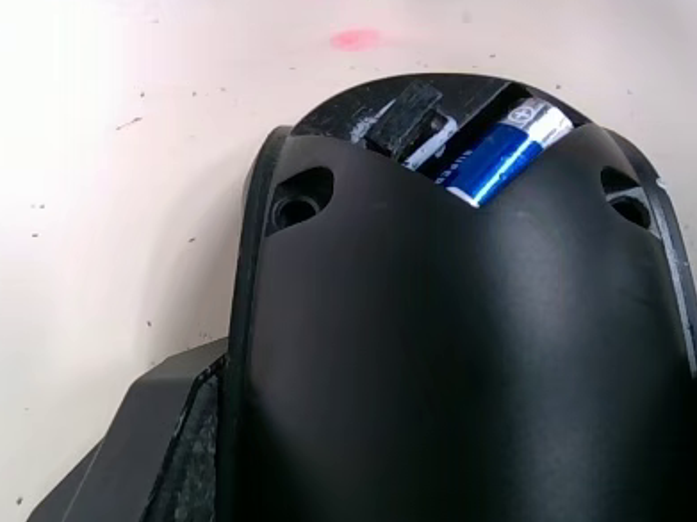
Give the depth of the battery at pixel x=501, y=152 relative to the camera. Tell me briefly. Somewhere near 95 millimeters.
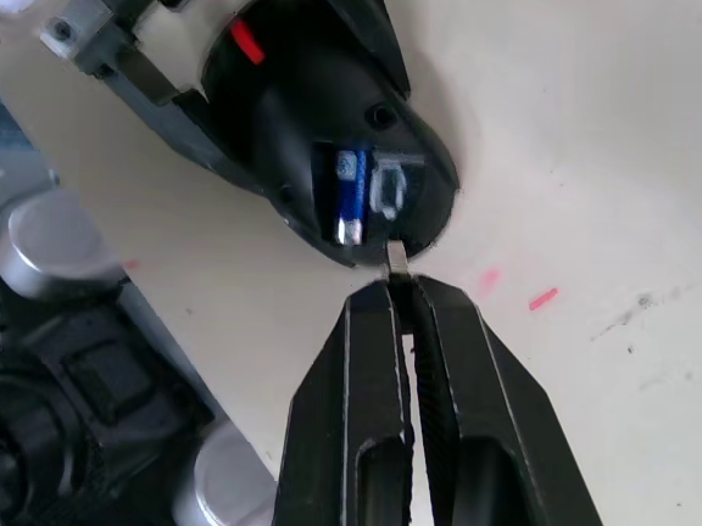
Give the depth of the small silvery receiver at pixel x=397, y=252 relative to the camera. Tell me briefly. Somewhere near 118 millimeters.
